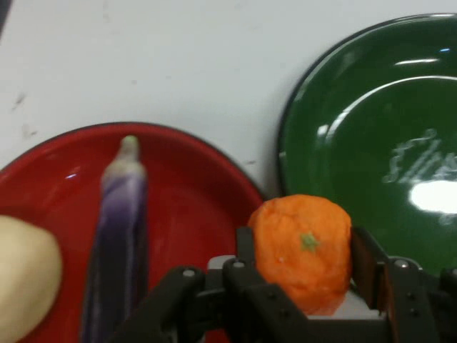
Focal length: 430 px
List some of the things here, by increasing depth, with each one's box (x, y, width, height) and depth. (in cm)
1. pale yellow potato: [0, 216, 62, 127], 26.1 cm
2. purple eggplant: [79, 136, 70, 207], 26.1 cm
3. red plate: [0, 123, 262, 220], 30.7 cm
4. green plate: [278, 14, 179, 260], 31.4 cm

